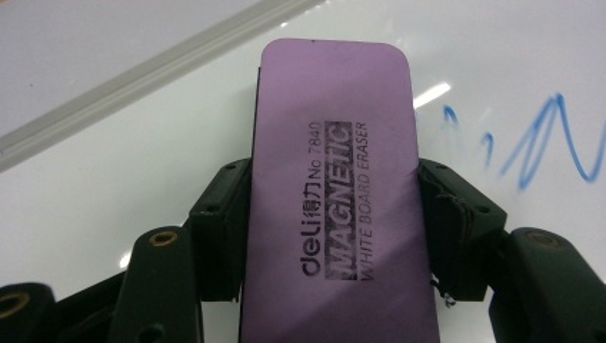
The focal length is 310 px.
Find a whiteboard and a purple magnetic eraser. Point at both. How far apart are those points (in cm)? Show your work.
Whiteboard: pixel (112, 185), depth ~ 13.4 cm
Purple magnetic eraser: pixel (338, 289), depth ~ 7.6 cm
Difference in the image plane ~ 9.4 cm
Depth difference = 13.4 - 7.6 = 5.8 cm
Straight-line distance = sqrt(difference in the image plane**2 + depth difference**2) = sqrt(9.4**2 + 5.8**2) = 11.0 cm
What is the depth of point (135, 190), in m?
0.132
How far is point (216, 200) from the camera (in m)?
0.071
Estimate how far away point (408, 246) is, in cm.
8.0
